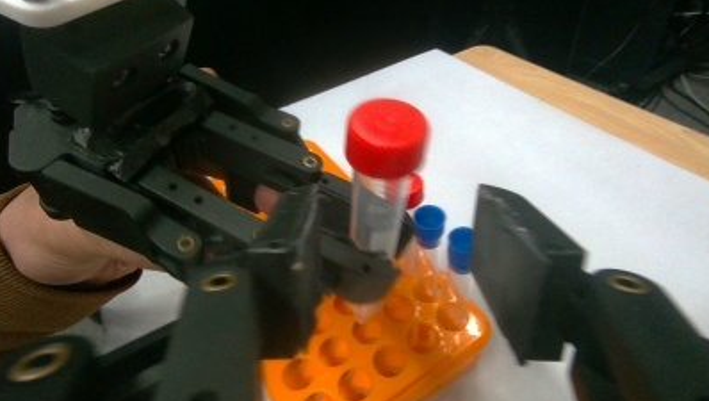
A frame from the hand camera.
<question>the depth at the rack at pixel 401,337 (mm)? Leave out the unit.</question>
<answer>219</answer>
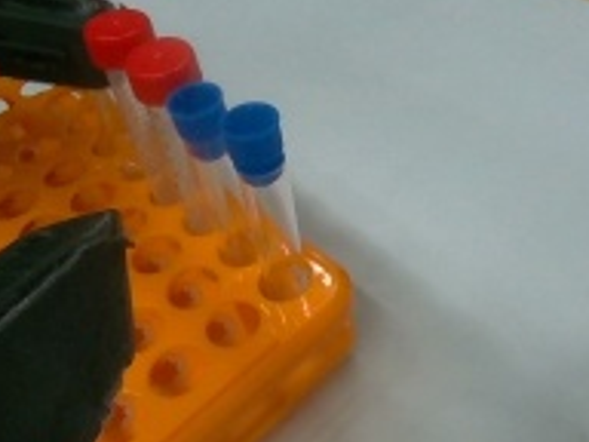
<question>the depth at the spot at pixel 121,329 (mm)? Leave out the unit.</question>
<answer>87</answer>
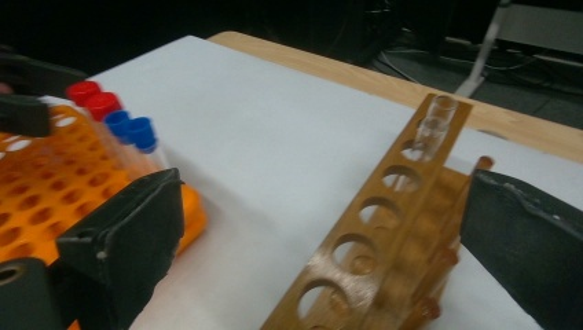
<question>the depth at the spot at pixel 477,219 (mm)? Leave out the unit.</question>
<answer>80</answer>
